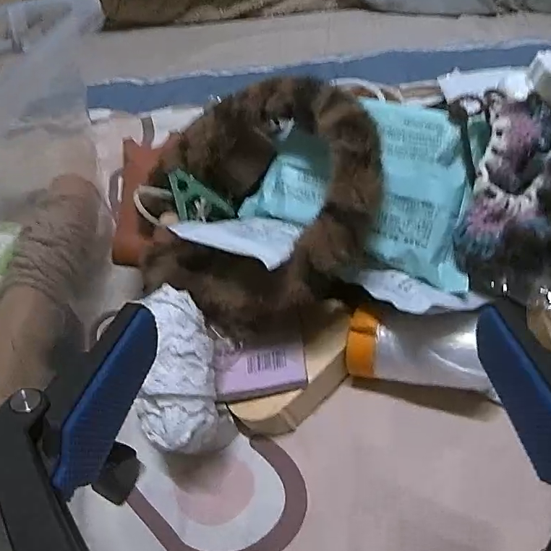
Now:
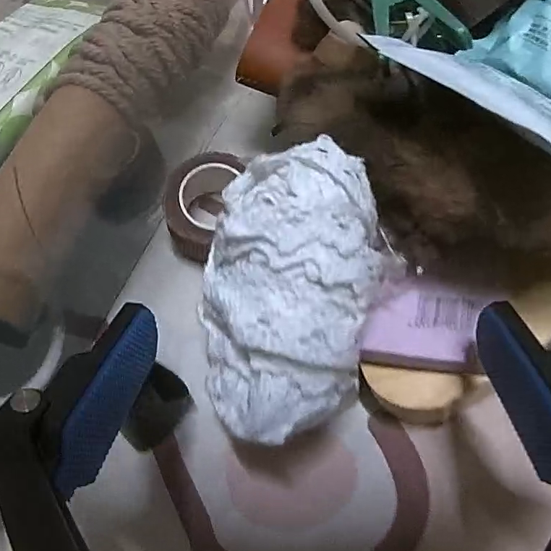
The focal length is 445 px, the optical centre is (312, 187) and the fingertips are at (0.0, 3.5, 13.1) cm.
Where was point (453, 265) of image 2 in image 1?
[262, 334]
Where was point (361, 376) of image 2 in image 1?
[230, 413]
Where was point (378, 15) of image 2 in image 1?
[180, 208]
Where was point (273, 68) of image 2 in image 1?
[133, 251]
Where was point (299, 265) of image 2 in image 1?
[166, 348]
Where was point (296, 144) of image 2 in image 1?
[151, 292]
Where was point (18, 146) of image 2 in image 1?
out of view
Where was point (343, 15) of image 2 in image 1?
[163, 210]
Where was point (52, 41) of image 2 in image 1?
out of view
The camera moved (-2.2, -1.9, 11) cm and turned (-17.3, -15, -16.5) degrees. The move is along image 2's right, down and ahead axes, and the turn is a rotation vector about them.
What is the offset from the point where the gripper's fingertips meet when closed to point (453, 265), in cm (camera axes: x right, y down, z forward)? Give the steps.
Match in image 1: (262, 334)
Lens distortion: too large to triangulate
Depth ≈ 13.8 cm
Right of the camera ≈ 4.6 cm
Down from the camera ≈ 2.5 cm
From the fingertips = (right, down, depth) − fingertips = (4.6, 2.5, 13.8) − (0.0, 3.5, 13.1) = (4.6, -1.0, 0.7) cm
Between the fingers? maybe
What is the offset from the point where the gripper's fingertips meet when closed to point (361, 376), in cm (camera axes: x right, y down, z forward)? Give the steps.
Match in image 1: (230, 413)
Lens distortion: too large to triangulate
Depth ≈ 14.5 cm
Right of the camera ≈ 1.7 cm
Down from the camera ≈ 6.6 cm
From the fingertips = (right, down, depth) − fingertips = (1.7, 6.6, 14.5) − (0.0, 3.5, 13.1) = (1.7, 3.1, 1.4) cm
Between the fingers? no
